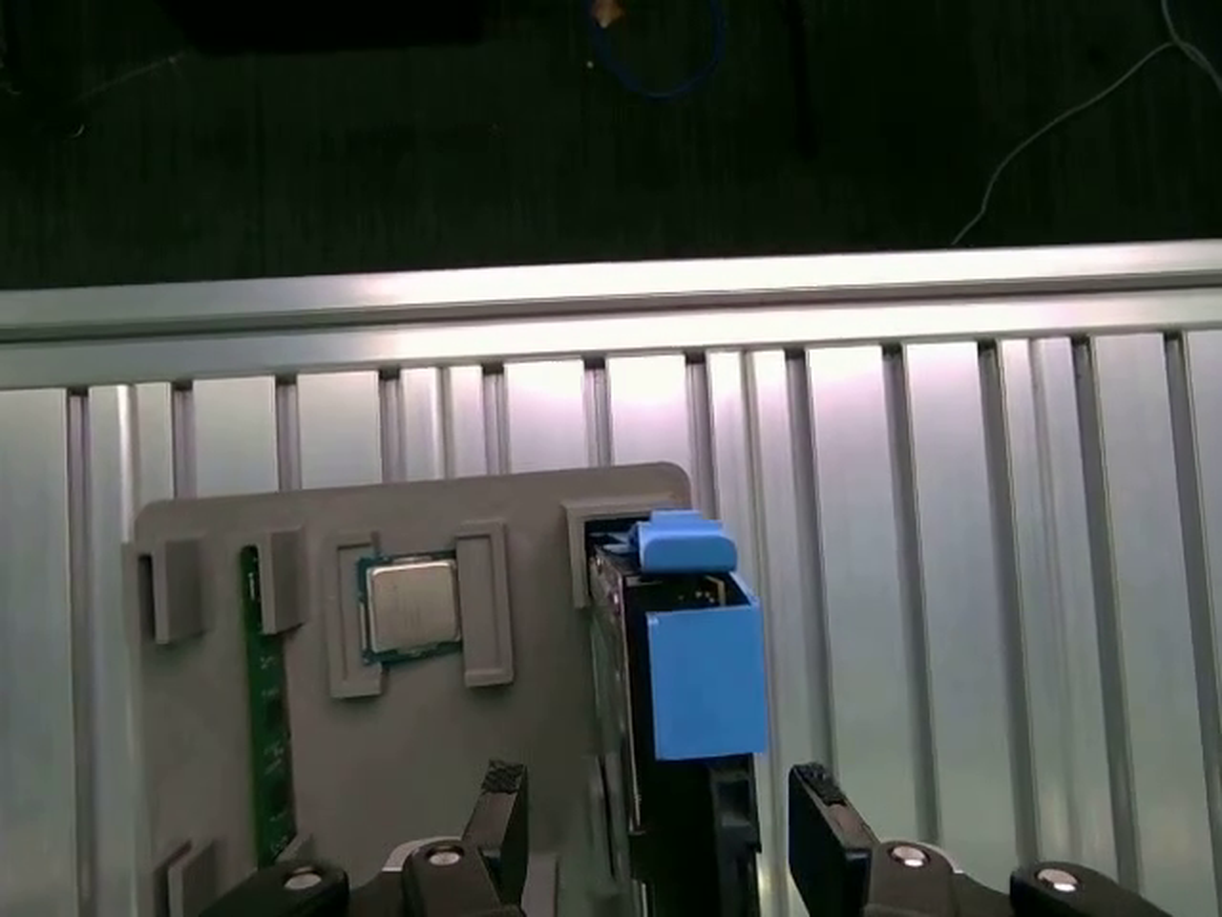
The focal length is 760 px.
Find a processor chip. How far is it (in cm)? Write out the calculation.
Pixel: (409, 593)
Edges: (405, 557), (412, 658)
Apparent span = √((412 - 405)² + (658 - 557)²) = 101 px
Actual span ≈ 3.6 cm
Distance from the camera = focal length · actual span / apparent span = 760 · 3.6 / 101 = 27.1 cm
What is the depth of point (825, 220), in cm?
114.9
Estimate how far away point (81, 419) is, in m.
0.28
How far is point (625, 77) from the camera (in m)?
1.14
